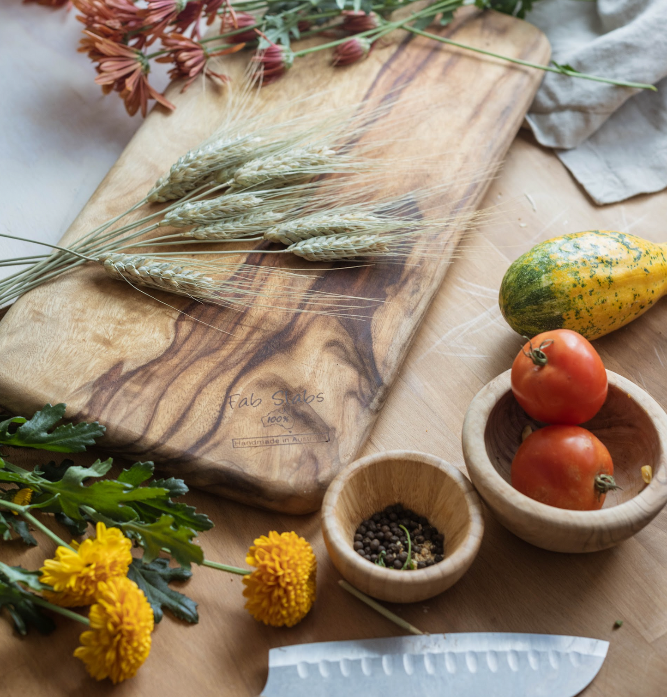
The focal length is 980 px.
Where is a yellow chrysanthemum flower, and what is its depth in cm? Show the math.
Pixel: (117, 631)
Edges: (111, 681), (128, 579)
Apparent size = √((128 − 111)² + (681 − 579)²) = 103 px
True size ≈ 5.1 cm
Depth = focal length × true size ÷ apparent size = 980 × 5.1 ÷ 103 = 48.5 cm
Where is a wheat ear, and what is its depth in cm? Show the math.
Pixel: (321, 226)
Edges: (264, 235), (399, 221)
Apparent size = √((399 − 264)² + (235 − 221)²) = 136 px
True size ≈ 8.7 cm
Depth = focal length × true size ÷ apparent size = 980 × 8.7 ÷ 136 = 62.7 cm
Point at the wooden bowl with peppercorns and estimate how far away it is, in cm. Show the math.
Pixel: (401, 525)
Edges: (322, 514), (481, 535)
Apparent size = √((481 − 322)² + (535 − 514)²) = 160 px
True size ≈ 8.7 cm
Depth = focal length × true size ÷ apparent size = 980 × 8.7 ÷ 160 = 53.3 cm
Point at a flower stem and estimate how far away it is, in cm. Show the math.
Pixel: (532, 65)
Edges: (403, 27), (656, 90)
Apparent size = √((656 − 403)² + (90 − 27)²) = 261 px
True size ≈ 19.5 cm
Depth = focal length × true size ÷ apparent size = 980 × 19.5 ÷ 261 = 73.2 cm
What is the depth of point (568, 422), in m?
0.528
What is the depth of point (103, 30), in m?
0.716
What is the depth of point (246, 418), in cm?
57.3
